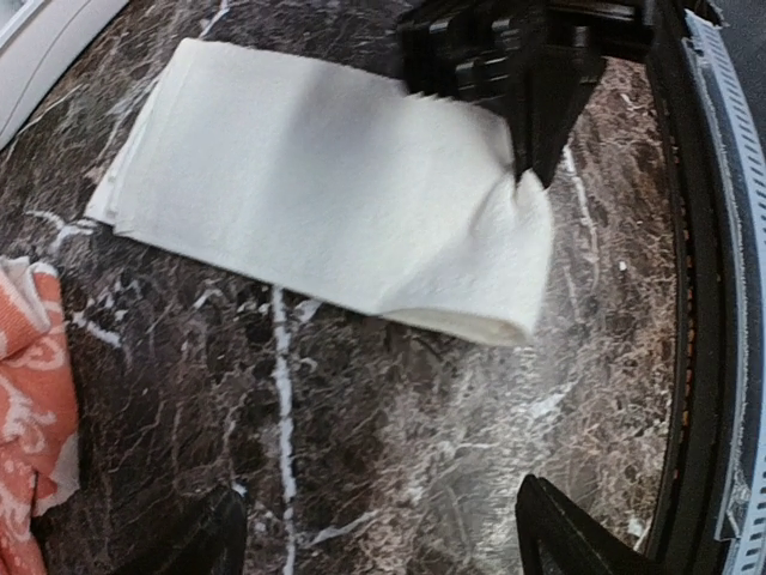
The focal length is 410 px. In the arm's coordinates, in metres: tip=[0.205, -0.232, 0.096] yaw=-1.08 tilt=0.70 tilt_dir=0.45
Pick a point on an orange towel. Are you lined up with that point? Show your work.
Orange towel: at (38, 404)
Where the gripper would land if lowered straight down: (374, 460)
Error right in the picture ≈ -0.166 m
Error up in the picture ≈ 0.014 m
Picture right, in the arm's axes = (cos(yaw), sin(yaw)) = (cos(-1.08), sin(-1.08)) = (0.471, -0.882)
Picture up, in the arm's axes = (-sin(yaw), cos(yaw)) = (0.882, 0.471)
Move = error right × picture right + error up × picture up = -0.166 × (0.471, -0.882) + 0.014 × (0.882, 0.471) = (-0.066, 0.153) m
New position = tip + move = (0.205, -0.232) + (-0.066, 0.153) = (0.139, -0.079) m
Distance to move = √((-0.066)² + 0.153²) = 0.167 m
Lined up (within 0.02 m)? 0.167 ≥ 0.02, so no
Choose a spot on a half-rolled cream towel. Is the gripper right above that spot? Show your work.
Half-rolled cream towel: at (293, 173)
Where the gripper would land if lowered straight down: (374, 460)
Error right in the picture ≈ -0.039 m
Error up in the picture ≈ 0.134 m
Picture right, in the arm's axes = (cos(yaw), sin(yaw)) = (cos(-1.08), sin(-1.08)) = (0.471, -0.882)
Picture up, in the arm's axes = (-sin(yaw), cos(yaw)) = (0.882, 0.471)
Move = error right × picture right + error up × picture up = -0.039 × (0.471, -0.882) + 0.134 × (0.882, 0.471) = (0.100, 0.098) m
New position = tip + move = (0.205, -0.232) + (0.100, 0.098) = (0.305, -0.134) m
Distance to move = √(0.100² + 0.098²) = 0.140 m
Lined up (within 0.02 m)? 0.140 ≥ 0.02, so no
